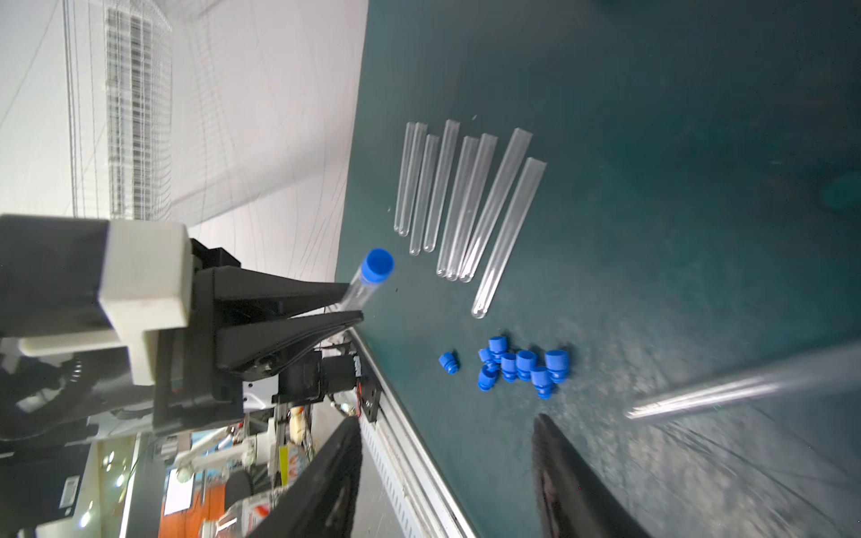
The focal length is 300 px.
Distance between end-effector fingertips and the stopper at (376, 264)? Tell me briefly. Answer: The gap from the gripper tips to the stopper at (376, 264) is around 8.1 centimetres.
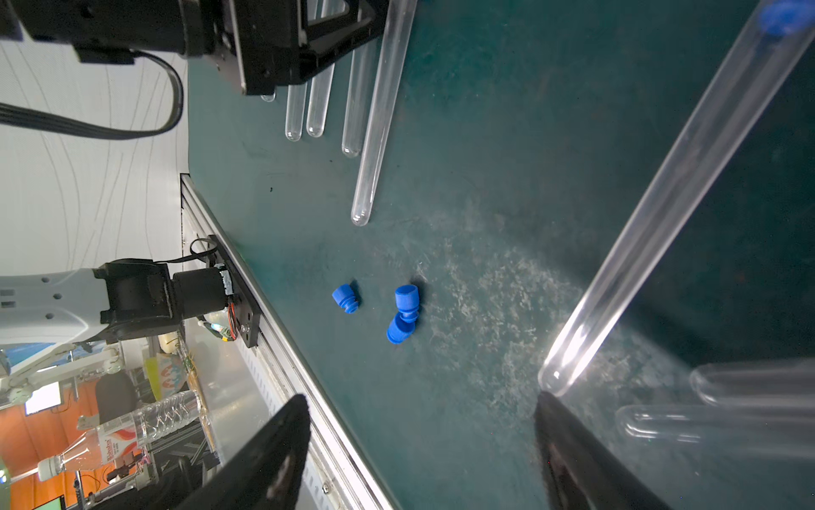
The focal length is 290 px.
Distance between end-effector fingertips and the stoppered tube at (684, 186)? Tell me briefly. Answer: The gap from the gripper tips to the stoppered tube at (684, 186) is around 12.2 centimetres.
